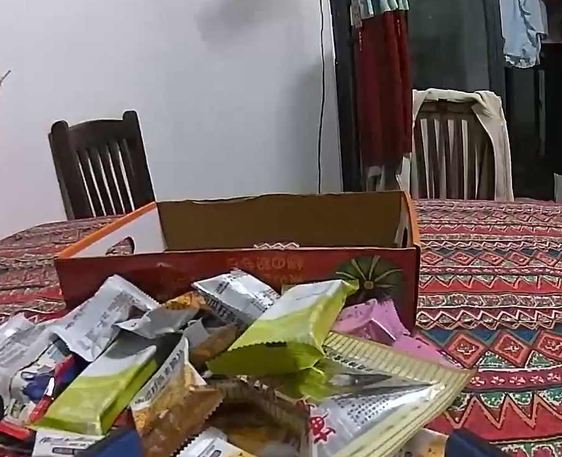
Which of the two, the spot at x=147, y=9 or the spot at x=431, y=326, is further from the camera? spot at x=147, y=9
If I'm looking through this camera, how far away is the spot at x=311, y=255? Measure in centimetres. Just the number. 34.6
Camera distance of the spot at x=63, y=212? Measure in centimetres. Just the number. 108.3
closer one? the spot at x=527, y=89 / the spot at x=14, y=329 spot at x=14, y=329
